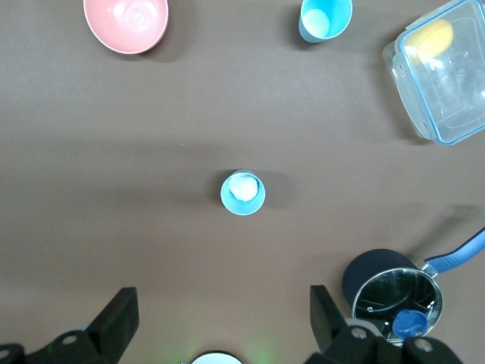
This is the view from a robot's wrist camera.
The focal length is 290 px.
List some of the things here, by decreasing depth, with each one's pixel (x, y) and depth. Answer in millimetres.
blue saucepan: [382, 287], 598 mm
white round object: [244, 188], 568 mm
blue cup: [237, 207], 543 mm
blue round lid: [408, 323], 516 mm
blue cup: [320, 20], 509 mm
pink bowl: [125, 26], 506 mm
clear plastic container: [436, 65], 484 mm
yellow object: [426, 44], 468 mm

